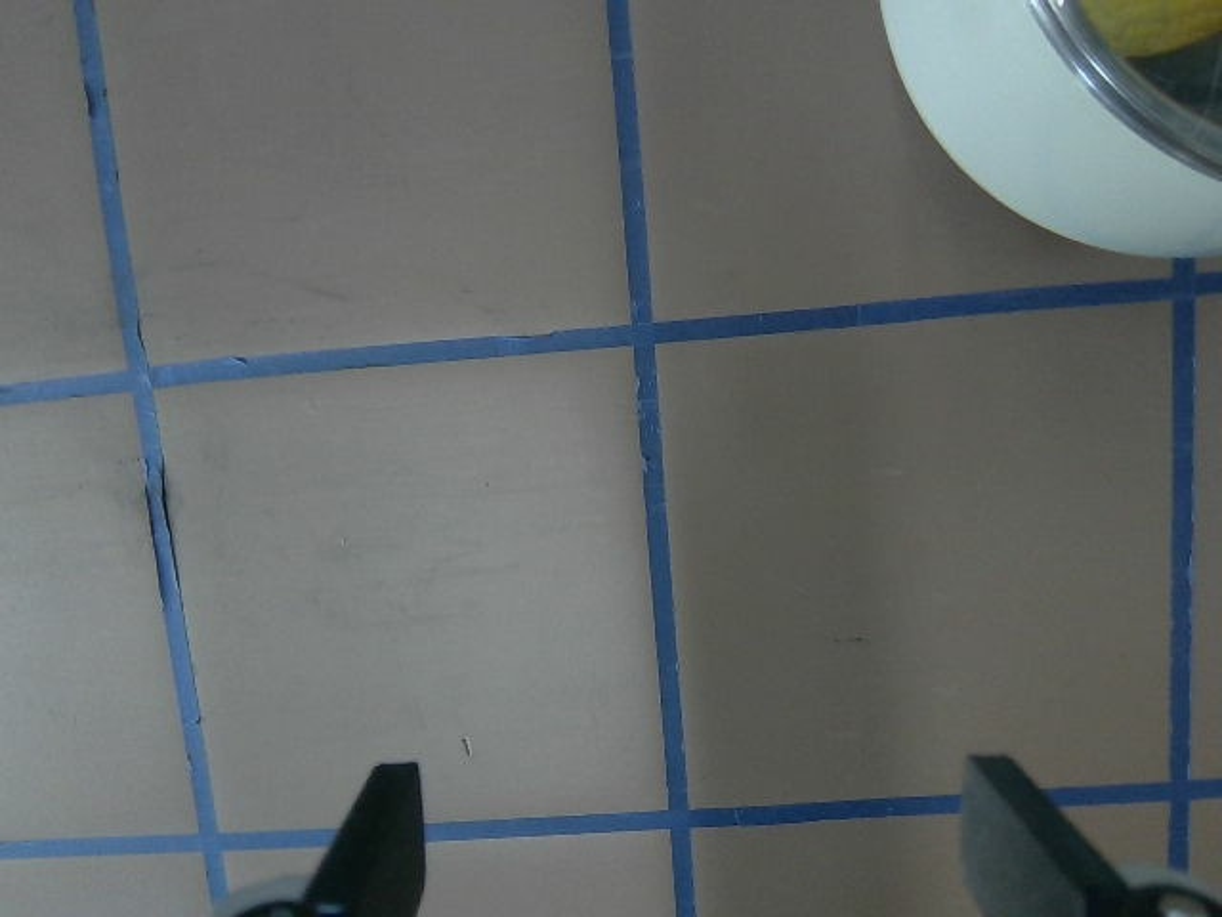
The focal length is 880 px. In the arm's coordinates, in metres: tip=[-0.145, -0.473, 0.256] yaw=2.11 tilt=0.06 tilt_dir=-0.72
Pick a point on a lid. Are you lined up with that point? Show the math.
Lid: pixel (1173, 46)
Spot straight below the gripper: (676, 515)
Offset right in the image ≈ 0.183 m
Offset up in the image ≈ 0.187 m
Image right, in the arm's axes = (cos(yaw), sin(yaw)) = (cos(2.11), sin(2.11)) = (-0.513, 0.858)
Image up, in the arm's axes = (-sin(yaw), cos(yaw)) = (-0.858, -0.513)
Move = offset right * image right + offset up * image up = 0.183 * (-0.513, 0.858) + 0.187 * (-0.858, -0.513) = (-0.254, 0.061) m
Goal = tip + move = (-0.145, -0.473) + (-0.254, 0.061) = (-0.399, -0.412) m
Distance to move = sqrt((-0.254)^2 + 0.061^2) = 0.261 m
Lined up (within 0.02 m)? 0.261 >= 0.02, so no
